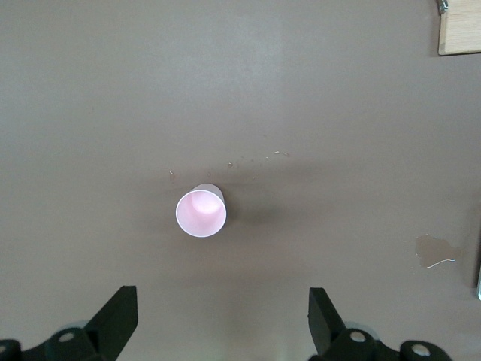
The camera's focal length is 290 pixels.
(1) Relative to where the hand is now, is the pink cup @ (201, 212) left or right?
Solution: left
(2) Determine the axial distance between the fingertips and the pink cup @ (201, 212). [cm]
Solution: ~35.5 cm
